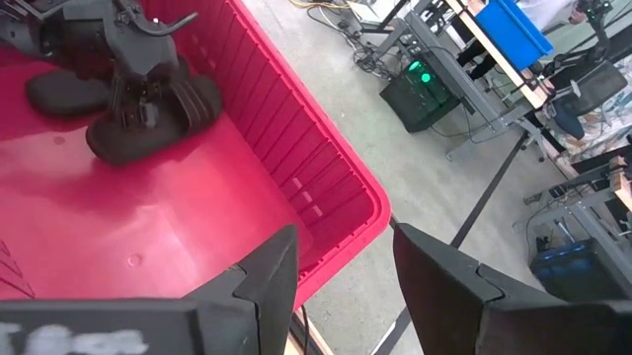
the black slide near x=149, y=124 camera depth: 445 mm
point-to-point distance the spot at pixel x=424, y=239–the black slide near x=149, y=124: 451 mm
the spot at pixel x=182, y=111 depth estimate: 541 mm
